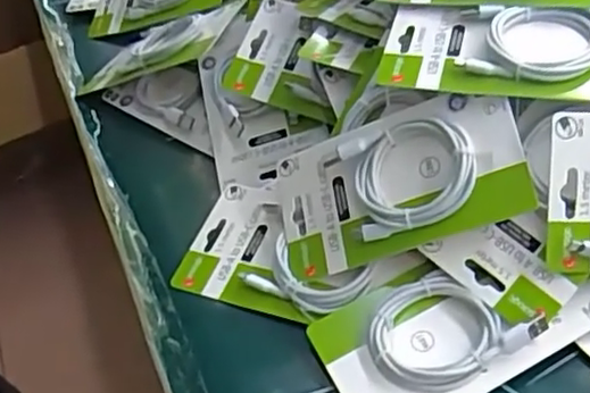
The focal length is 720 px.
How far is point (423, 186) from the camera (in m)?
0.488
